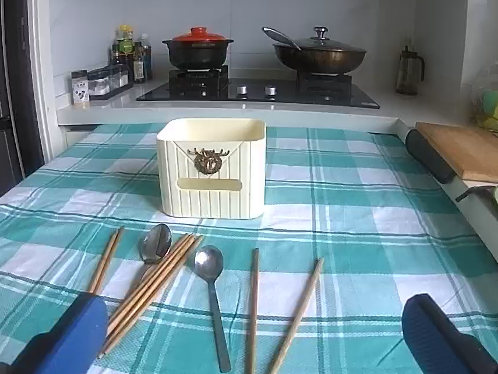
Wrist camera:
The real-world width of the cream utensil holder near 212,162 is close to 15.8 cm.
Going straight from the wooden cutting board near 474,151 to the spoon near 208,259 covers 56.1 cm.
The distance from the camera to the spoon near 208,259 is 42.9 cm.
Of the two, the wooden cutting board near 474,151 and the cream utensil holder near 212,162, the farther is the wooden cutting board.
